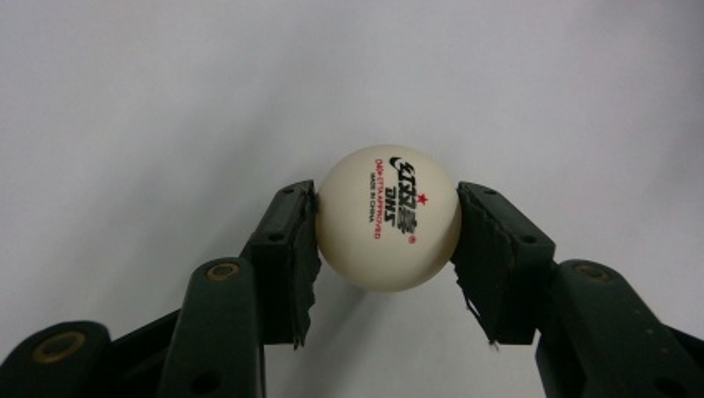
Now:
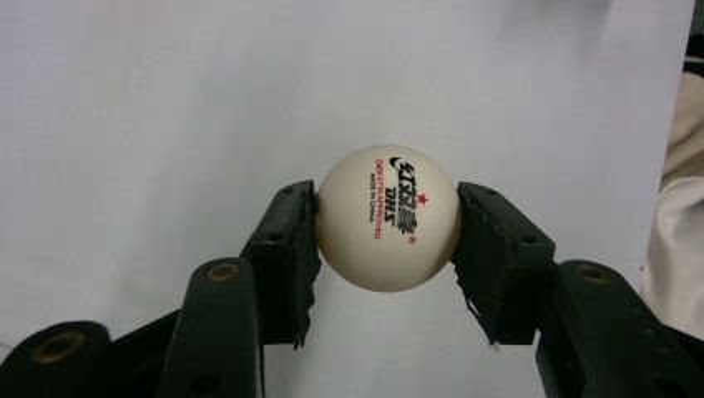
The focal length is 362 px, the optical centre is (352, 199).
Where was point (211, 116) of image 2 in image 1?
[181, 202]
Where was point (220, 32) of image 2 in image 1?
[231, 70]
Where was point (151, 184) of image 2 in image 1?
[57, 289]
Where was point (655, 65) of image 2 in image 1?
out of view
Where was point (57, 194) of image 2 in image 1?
out of view
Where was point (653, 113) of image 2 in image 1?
out of view
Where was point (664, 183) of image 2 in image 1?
out of view
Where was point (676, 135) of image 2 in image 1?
out of view
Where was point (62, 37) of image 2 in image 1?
out of view
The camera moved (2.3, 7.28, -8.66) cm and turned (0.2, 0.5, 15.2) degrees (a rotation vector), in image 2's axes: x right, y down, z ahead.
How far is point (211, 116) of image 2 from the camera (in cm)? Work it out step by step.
Match in image 1: (181, 202)
Lens distortion: small
With the camera's turn undone = (181, 202) rotated by (-0.2, -0.5, -15.2) degrees = (184, 249)
Parallax in y = 249 - 116 = 133 px
Pixels from centre = 249 - 199 = 50 px
Depth = (focal length × move down - pixels from centre × move ahead) / parallax = (362 × 7.28 - 50 × (-8.66)) / 133 = (2635.36 - (-433)) / 133 = 3068.36 / 133 = 23.1 cm
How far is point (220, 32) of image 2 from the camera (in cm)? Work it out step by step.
Match in image 1: (231, 70)
Lens distortion: small
With the camera's turn undone = (231, 70) rotated by (-0.2, -0.5, -15.2) degrees = (198, 108)
Parallax in y = 108 - 32 = 76 px
Pixels from centre = 108 - 199 = -91 px
Depth = (focal length × move down - pixels from centre × move ahead) / parallax = (362 × 7.28 - (-91) × (-8.66)) / 76 = (2635.36 - 788.06) / 76 = 1847.3 / 76 = 24.3 cm
